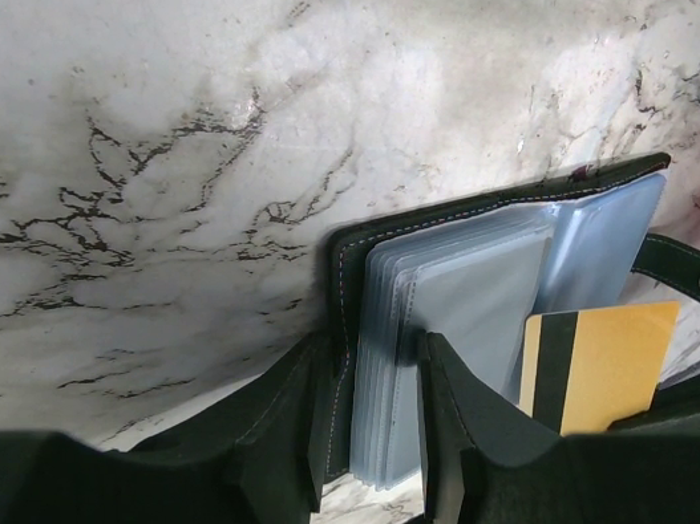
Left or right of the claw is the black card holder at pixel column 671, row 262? right
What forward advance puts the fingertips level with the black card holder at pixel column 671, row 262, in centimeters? 7.1 cm
